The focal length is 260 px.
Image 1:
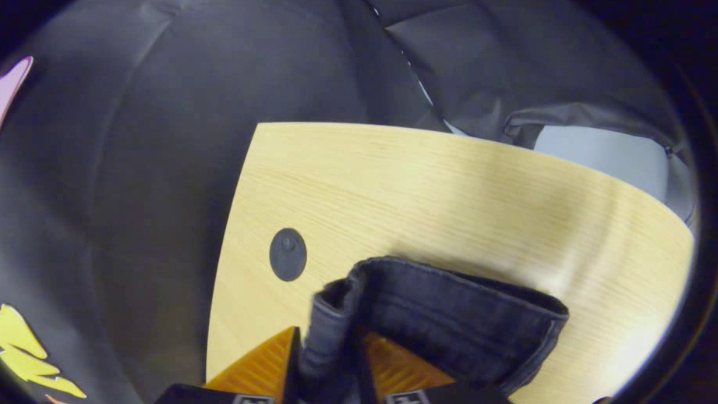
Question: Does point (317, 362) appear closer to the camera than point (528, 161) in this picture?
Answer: Yes

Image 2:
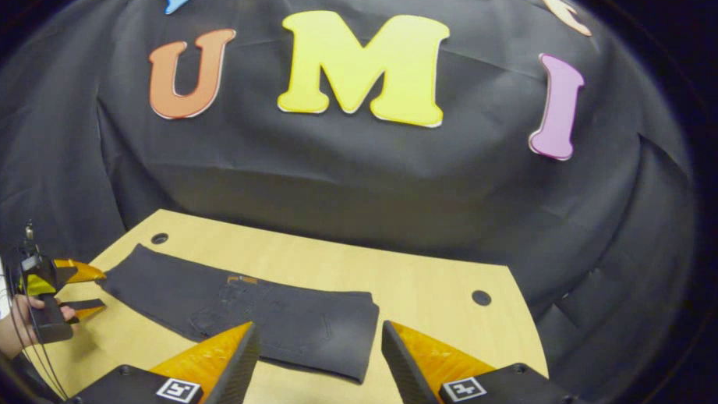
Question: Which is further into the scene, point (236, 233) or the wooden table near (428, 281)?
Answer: Point (236, 233) is more distant.

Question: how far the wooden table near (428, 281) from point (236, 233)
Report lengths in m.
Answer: Looks like 0.528 metres.

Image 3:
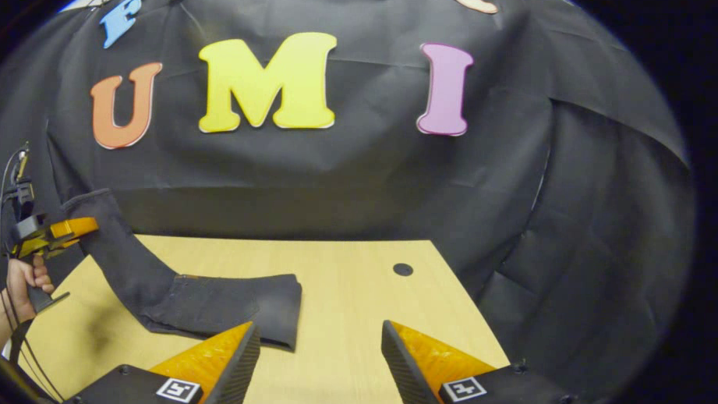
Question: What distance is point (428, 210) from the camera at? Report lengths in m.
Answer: Maybe 0.721 metres.

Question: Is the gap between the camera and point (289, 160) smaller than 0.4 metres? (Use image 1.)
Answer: Yes

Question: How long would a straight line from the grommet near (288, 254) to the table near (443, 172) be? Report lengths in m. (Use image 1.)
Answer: Just about 0.173 metres.

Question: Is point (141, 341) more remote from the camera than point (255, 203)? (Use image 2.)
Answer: No

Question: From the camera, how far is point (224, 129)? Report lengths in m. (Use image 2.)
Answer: Depth: 0.548 metres.

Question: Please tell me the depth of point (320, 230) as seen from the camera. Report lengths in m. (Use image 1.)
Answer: 0.223 metres from the camera.

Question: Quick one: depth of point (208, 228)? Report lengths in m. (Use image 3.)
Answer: Somewhere near 0.668 metres.

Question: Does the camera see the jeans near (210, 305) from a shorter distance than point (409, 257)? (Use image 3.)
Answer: Yes

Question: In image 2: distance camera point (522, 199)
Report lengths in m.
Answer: Its depth is about 0.525 metres.

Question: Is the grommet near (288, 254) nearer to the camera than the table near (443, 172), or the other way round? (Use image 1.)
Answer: The table, I think.

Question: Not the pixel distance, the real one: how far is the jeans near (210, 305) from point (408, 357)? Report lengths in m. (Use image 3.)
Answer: About 0.448 metres, straight-line.

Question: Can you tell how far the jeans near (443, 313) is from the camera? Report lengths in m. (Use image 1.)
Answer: Somewhere near 0.130 metres.

